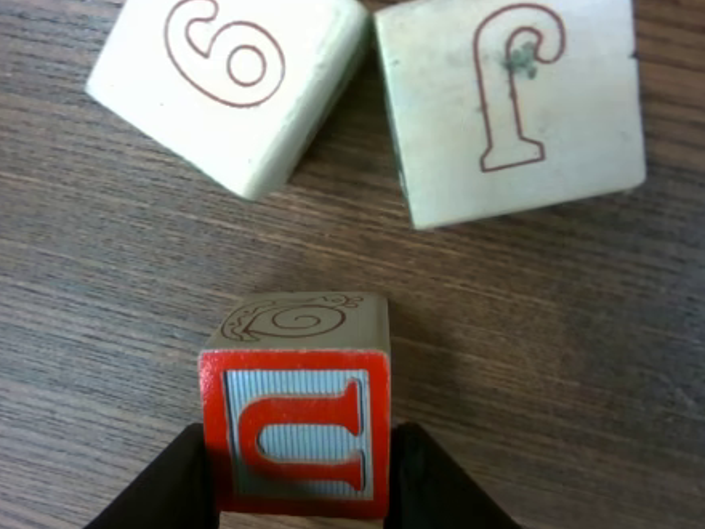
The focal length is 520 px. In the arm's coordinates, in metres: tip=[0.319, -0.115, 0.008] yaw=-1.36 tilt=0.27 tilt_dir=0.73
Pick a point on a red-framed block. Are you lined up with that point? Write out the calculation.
Red-framed block: at (294, 409)
Spot straight below the gripper: (302, 451)
Gap right in the image ~ 0.000 m
Gap up in the image ~ 0.014 m
Image right, in the arm's axes = (cos(yaw), sin(yaw)) = (cos(-1.36), sin(-1.36)) = (0.209, -0.978)
Image up, in the arm's axes = (-sin(yaw), cos(yaw)) = (0.978, 0.209)
Move = gap right * image right + gap up * image up = 0.000 * (0.209, -0.978) + 0.014 * (0.978, 0.209) = (0.014, 0.003) m
Target = tip + move = (0.319, -0.115) + (0.014, 0.003) = (0.333, -0.112) m
Distance to move = sqrt(0.014**2 + 0.003**2) = 0.014 m
Lined up (within 0.02 m)? 0.014 < 0.02, so yes
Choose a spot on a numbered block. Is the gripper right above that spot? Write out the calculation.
Numbered block: at (229, 74)
Spot straight below the gripper: (302, 451)
Gap right in the image ~ -0.009 m
Gap up in the image ~ 0.064 m
Image right, in the arm's axes = (cos(yaw), sin(yaw)) = (cos(-1.36), sin(-1.36)) = (0.209, -0.978)
Image up, in the arm's axes = (-sin(yaw), cos(yaw)) = (0.978, 0.209)
Move = gap right * image right + gap up * image up = -0.009 * (0.209, -0.978) + 0.064 * (0.978, 0.209) = (0.061, 0.022) m
Target = tip + move = (0.319, -0.115) + (0.061, 0.022) = (0.380, -0.093) m
Distance to move = sqrt(0.061**2 + 0.022**2) = 0.065 m
Lined up (within 0.02 m)? 0.065 >= 0.02, so no
